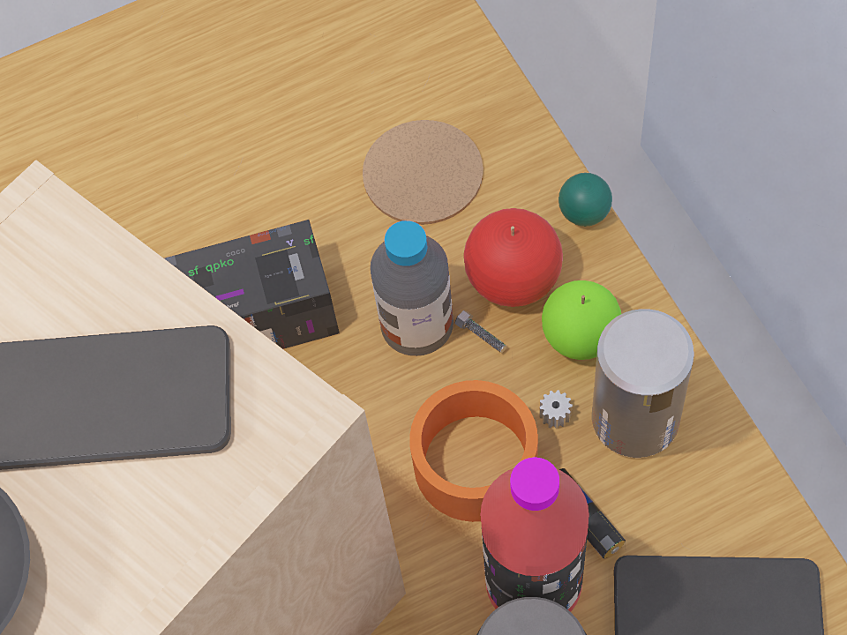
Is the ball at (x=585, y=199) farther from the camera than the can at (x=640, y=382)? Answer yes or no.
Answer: Yes
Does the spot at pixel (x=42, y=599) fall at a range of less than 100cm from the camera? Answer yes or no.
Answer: Yes
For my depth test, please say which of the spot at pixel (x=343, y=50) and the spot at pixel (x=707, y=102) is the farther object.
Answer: The more distant is the spot at pixel (x=707, y=102).
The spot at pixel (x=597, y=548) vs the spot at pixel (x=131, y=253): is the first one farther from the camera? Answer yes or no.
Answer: Yes
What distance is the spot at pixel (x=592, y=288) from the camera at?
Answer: It's about 119.8cm away.
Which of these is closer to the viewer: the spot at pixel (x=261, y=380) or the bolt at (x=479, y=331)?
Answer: The spot at pixel (x=261, y=380), it seems.
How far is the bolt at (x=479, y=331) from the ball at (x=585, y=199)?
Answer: The distance is about 13.3cm.
